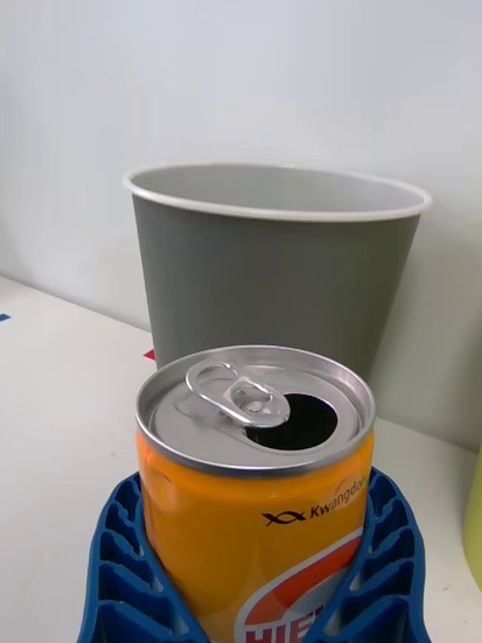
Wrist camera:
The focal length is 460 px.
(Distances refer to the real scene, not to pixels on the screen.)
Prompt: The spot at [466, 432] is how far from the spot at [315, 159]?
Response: 295 millimeters

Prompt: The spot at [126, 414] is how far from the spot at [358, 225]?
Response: 310 millimeters

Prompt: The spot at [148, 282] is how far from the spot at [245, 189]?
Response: 140 millimeters

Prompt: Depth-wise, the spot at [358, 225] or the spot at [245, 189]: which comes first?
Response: the spot at [358, 225]

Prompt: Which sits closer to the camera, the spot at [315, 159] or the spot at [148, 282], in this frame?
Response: the spot at [148, 282]

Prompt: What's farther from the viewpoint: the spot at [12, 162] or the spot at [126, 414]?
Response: the spot at [12, 162]

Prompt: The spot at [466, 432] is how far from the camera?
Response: 433 millimeters

